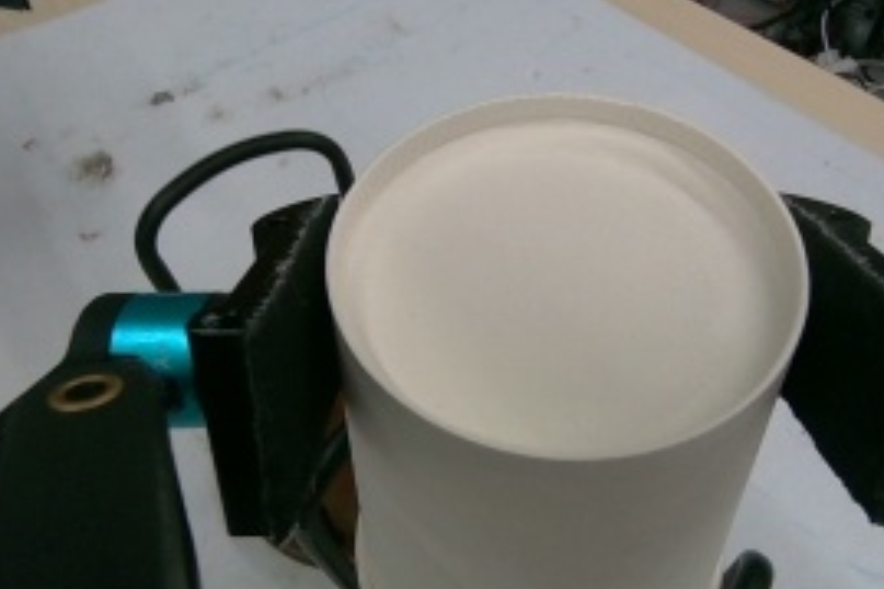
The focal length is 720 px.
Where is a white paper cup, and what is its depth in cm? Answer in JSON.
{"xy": [566, 261], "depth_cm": 9.0}
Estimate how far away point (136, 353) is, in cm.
7.7
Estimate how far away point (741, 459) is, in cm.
8.3
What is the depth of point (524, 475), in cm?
7.4
